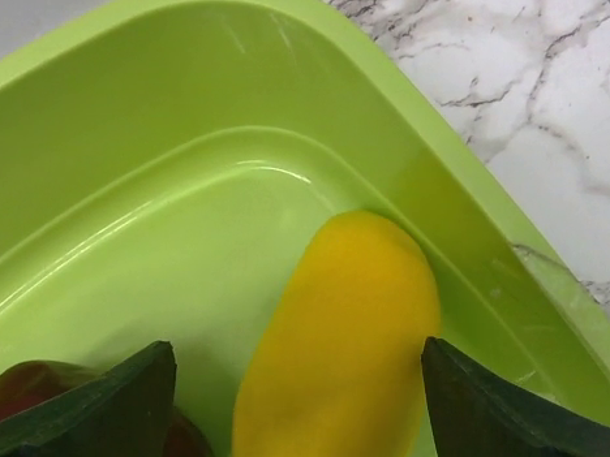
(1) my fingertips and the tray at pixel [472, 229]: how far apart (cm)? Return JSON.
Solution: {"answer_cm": 6.1}
